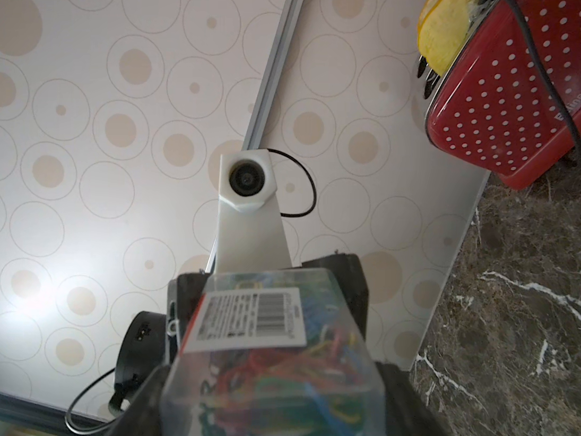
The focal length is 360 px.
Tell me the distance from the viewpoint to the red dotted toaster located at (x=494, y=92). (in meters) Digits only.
0.434
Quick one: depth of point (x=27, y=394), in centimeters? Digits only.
76.1
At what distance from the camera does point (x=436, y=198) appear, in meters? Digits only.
0.713
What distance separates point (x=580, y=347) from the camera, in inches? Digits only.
16.5
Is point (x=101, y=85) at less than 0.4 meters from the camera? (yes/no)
no
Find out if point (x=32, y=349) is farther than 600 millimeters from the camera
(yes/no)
yes
